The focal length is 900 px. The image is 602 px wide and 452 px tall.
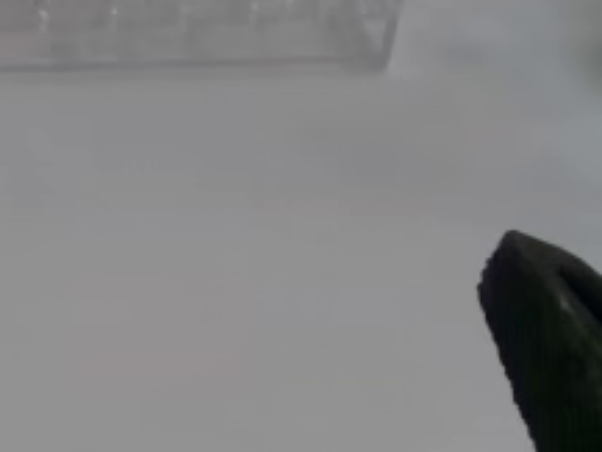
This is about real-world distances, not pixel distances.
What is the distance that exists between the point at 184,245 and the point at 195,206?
0.03 m

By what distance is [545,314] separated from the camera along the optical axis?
0.11 m

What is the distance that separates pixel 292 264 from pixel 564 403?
0.863 ft

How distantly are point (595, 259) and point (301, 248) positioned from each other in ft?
0.37

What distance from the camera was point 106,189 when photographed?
39.0 cm

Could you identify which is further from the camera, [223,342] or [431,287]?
[431,287]

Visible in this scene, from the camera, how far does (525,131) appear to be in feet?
1.55

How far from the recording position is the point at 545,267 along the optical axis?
11.3cm

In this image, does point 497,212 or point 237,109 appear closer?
point 497,212

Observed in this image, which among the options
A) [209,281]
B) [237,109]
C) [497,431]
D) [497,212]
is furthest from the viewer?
[237,109]

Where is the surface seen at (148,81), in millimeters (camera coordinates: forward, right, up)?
(473, -80, 76)

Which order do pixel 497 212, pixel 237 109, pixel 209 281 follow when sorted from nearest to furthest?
pixel 209 281 < pixel 497 212 < pixel 237 109

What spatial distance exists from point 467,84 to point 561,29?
0.327 ft

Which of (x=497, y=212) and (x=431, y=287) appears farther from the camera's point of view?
(x=497, y=212)

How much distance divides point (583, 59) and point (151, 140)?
24.9 centimetres

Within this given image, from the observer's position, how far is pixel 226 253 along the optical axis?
36.7 centimetres

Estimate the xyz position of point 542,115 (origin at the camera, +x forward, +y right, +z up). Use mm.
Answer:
(489, 112, 53)

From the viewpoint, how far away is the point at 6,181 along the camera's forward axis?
1.266 feet

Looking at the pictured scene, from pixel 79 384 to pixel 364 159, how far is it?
19.1 centimetres

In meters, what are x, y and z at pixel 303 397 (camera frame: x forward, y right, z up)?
(0.310, 0.000, -0.058)

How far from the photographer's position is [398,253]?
38.2 centimetres

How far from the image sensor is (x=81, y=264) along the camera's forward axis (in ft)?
1.14

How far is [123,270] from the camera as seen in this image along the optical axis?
1.146ft
